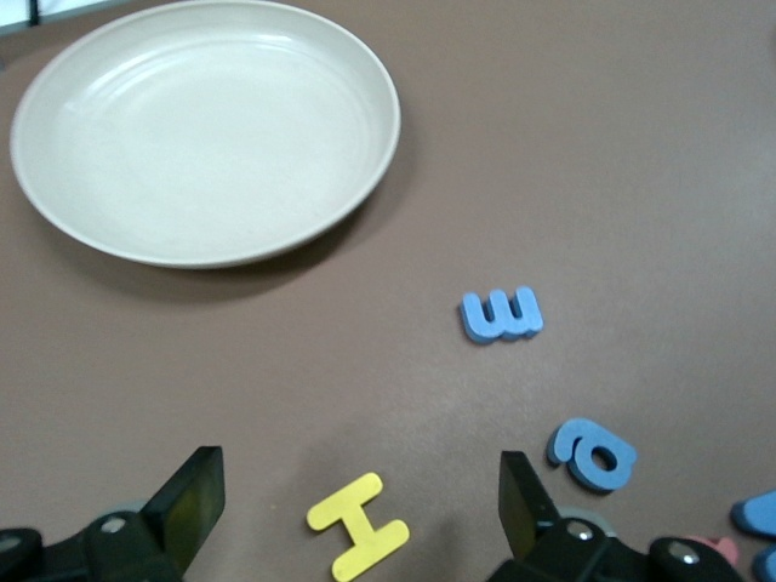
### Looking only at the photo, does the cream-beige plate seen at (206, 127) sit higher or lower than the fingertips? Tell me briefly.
In the photo, the cream-beige plate seen at (206, 127) appears higher than the fingertips.

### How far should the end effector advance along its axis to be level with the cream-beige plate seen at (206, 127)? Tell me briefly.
Around 5.0 inches forward.

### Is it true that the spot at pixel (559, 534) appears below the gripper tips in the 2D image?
Yes.

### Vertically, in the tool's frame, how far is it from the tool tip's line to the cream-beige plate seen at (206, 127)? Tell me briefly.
6.0 inches up relative to the gripper axis.

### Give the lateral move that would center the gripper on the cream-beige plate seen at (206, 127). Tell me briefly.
3.9 inches left.

